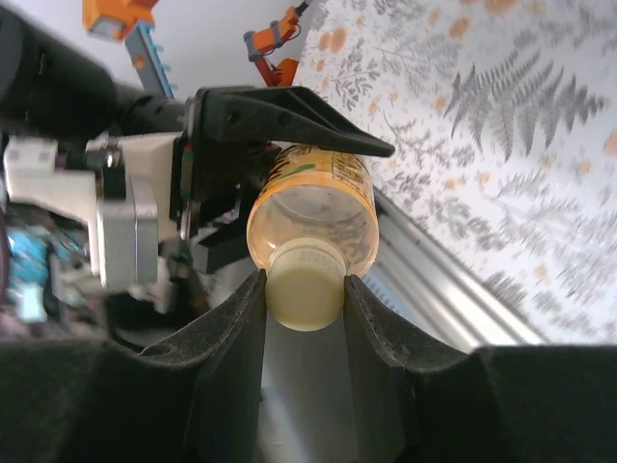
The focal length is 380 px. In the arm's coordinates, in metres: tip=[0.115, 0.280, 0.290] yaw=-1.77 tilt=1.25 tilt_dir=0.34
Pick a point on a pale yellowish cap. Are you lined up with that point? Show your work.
Pale yellowish cap: pixel (305, 287)
Spot straight below the gripper: (600, 271)
Offset right in the picture ≈ 0.012 m (as if seen from straight overhead; perspective puts the point's pixel left of the landing spot)
Offset up in the picture ≈ -0.003 m
Picture right, in the arm's axes = (cos(yaw), sin(yaw)) = (cos(-1.77), sin(-1.77)) = (-0.198, -0.980)
Picture up, in the arm's axes = (-sin(yaw), cos(yaw)) = (0.980, -0.198)
Move = offset right × picture right + offset up × picture up = 0.012 × (-0.198, -0.980) + (-0.003) × (0.980, -0.198) = (-0.005, -0.011) m
New position = tip + move = (0.115, 0.280) + (-0.005, -0.011) = (0.110, 0.269) m
Length of the move = √((-0.005)² + (-0.011)²) = 0.012 m
Lined up (within 0.02 m)? 0.012 < 0.02, so yes
